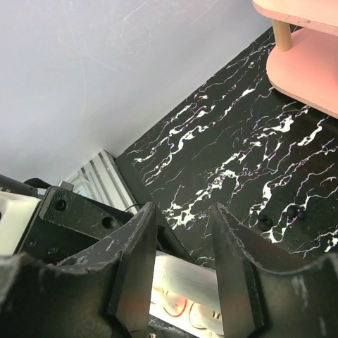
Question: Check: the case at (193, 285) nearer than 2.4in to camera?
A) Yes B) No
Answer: B) No

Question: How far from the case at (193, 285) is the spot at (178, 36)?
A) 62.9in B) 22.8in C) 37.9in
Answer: B) 22.8in

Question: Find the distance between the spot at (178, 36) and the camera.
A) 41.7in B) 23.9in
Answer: B) 23.9in

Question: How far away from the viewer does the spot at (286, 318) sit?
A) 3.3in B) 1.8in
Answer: B) 1.8in

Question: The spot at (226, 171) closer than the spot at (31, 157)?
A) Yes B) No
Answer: A) Yes

